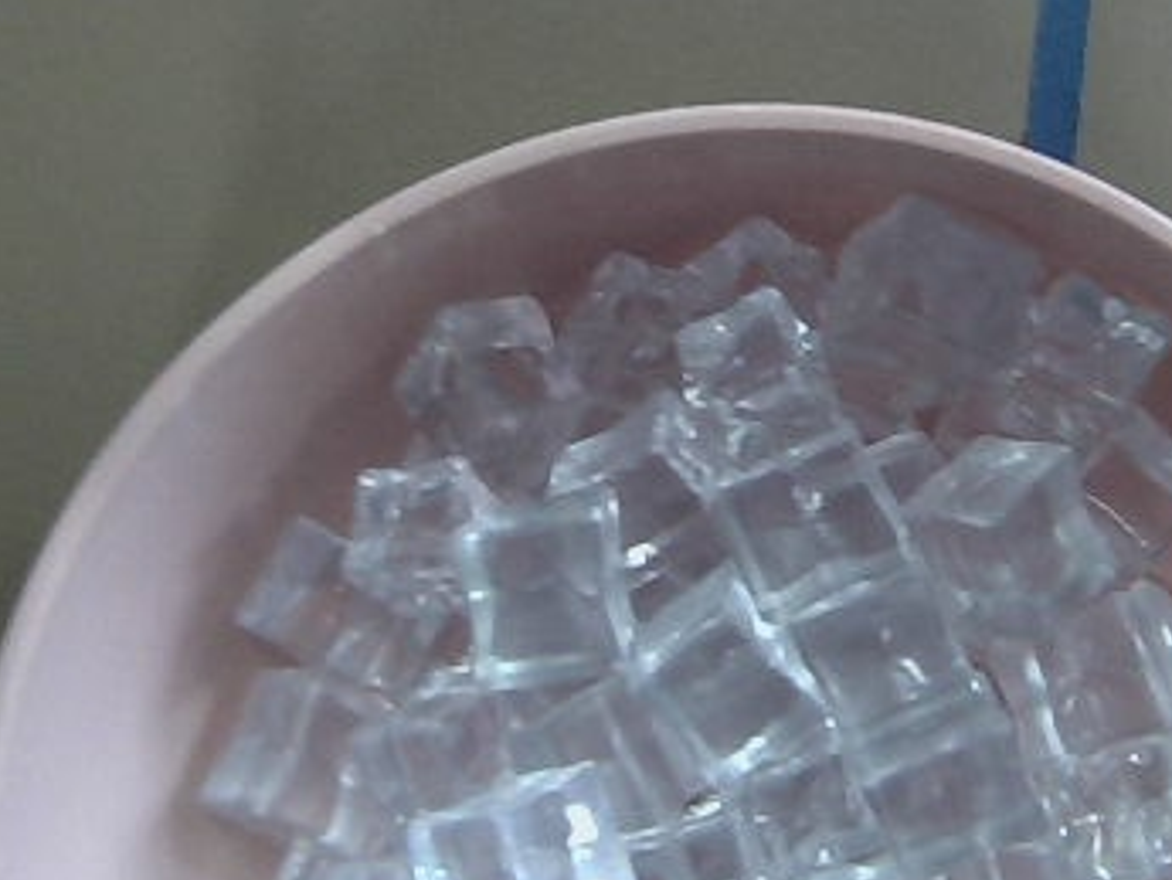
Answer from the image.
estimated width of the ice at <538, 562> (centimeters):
2
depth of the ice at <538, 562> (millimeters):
232
